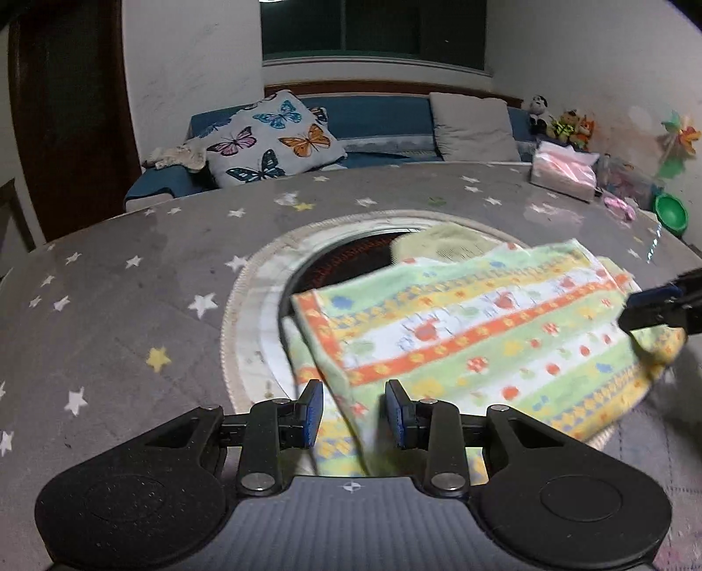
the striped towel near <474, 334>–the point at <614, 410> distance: 4.2 in
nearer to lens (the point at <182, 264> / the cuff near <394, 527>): Not in the image
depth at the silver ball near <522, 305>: Not in frame
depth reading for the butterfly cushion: 49.6 in
